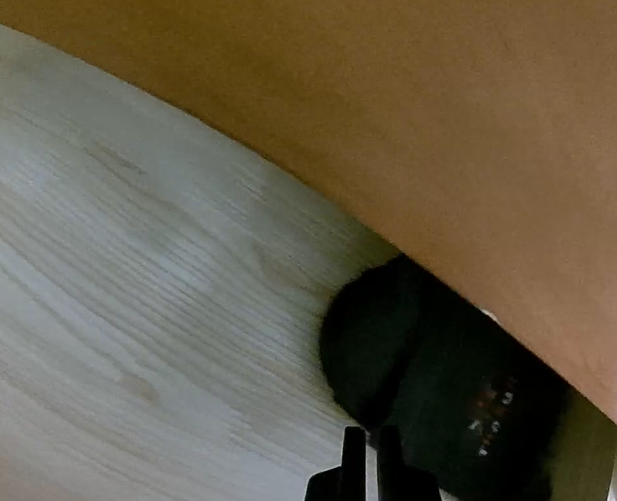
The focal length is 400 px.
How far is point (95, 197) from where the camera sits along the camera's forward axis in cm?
15.5

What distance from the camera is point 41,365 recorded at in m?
0.123

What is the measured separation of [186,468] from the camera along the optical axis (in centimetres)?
12.7

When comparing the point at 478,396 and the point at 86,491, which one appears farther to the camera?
the point at 478,396

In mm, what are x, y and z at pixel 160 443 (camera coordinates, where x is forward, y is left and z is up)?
(128, 57, -67)

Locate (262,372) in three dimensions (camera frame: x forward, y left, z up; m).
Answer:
(0.152, 0.019, -0.048)

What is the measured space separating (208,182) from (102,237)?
5.3 centimetres

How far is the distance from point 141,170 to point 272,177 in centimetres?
6.1

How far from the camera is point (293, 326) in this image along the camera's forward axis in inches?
6.48

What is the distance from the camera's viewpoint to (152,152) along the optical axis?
0.172 metres

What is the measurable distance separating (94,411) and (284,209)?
0.118 meters

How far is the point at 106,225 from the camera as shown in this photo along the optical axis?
0.501ft

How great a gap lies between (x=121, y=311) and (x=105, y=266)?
2.0cm

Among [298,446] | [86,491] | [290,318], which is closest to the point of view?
[86,491]

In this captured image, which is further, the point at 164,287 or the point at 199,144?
the point at 199,144

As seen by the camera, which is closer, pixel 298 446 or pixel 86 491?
pixel 86 491

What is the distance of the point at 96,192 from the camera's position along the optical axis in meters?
0.156

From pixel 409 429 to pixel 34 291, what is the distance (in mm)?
162

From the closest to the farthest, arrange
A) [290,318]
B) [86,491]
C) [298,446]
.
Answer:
[86,491], [298,446], [290,318]

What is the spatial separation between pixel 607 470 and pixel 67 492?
23.4cm

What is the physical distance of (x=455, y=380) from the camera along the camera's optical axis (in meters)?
0.150

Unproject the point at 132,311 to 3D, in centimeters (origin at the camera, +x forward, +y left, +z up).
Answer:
(14.4, 6.9, -2.0)

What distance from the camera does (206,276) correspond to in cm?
16.0
